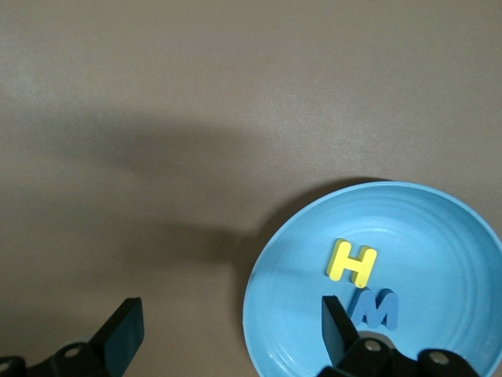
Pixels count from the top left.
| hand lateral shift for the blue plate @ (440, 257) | Right: 157 millimeters |
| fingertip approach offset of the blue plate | 68 millimeters |
